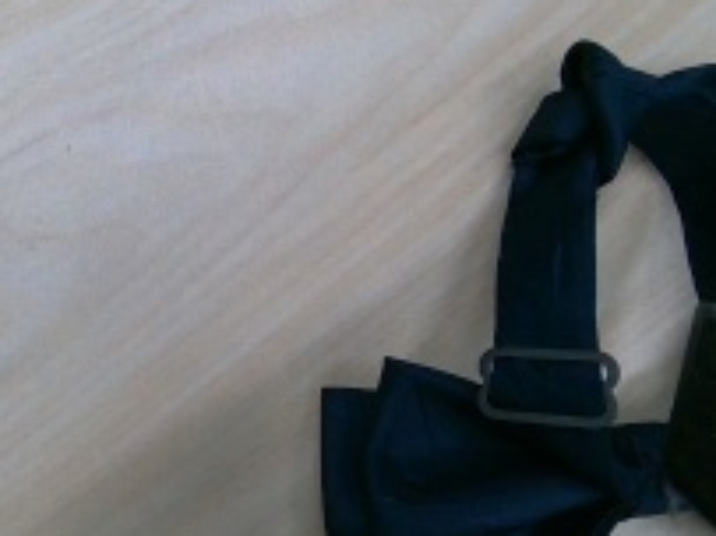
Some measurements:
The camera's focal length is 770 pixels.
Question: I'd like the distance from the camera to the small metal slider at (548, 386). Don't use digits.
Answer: fourteen centimetres

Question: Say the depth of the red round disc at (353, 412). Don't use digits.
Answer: not in frame

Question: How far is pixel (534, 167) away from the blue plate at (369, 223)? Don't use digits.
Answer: not visible

